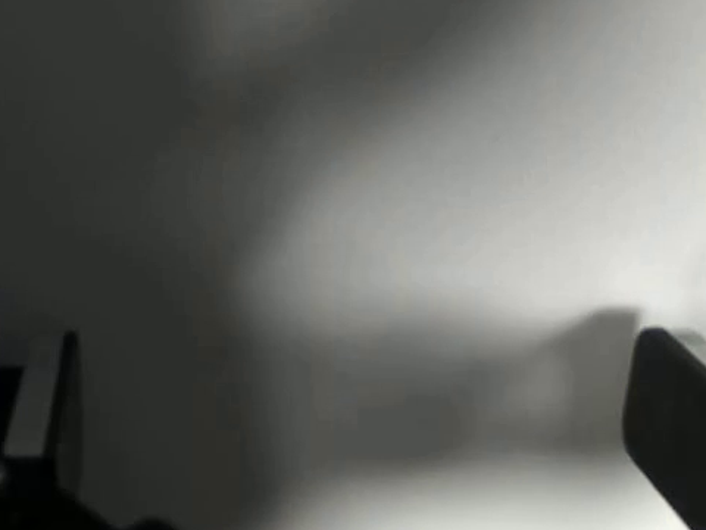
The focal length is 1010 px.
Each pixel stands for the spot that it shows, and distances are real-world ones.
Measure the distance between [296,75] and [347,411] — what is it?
2.30 inches

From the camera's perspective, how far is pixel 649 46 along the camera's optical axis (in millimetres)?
149

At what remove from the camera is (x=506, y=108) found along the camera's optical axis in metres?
0.150

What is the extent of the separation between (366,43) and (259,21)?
1.5 cm

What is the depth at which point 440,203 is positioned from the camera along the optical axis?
155 mm

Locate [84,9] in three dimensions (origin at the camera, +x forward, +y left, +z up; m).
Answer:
(0.133, 0.037, 0.035)

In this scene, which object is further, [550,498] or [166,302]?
[550,498]

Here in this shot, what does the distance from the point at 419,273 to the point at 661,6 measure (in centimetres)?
5.0

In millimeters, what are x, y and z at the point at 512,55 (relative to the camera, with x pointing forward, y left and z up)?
(146, -21, 29)

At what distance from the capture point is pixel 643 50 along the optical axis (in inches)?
5.87

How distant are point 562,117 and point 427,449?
0.198ft

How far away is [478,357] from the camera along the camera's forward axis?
0.169 m

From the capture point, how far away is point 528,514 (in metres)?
0.186

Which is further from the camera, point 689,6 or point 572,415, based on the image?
point 572,415

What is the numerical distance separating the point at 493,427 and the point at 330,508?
3.1 cm

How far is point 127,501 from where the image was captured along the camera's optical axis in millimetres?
173

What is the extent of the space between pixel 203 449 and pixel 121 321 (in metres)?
0.029

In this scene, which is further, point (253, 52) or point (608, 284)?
point (608, 284)

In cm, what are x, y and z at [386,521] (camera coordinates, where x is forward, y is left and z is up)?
(18.3, -0.5, -4.5)

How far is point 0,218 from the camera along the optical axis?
146 millimetres

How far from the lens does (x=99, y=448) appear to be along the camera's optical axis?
0.550 ft
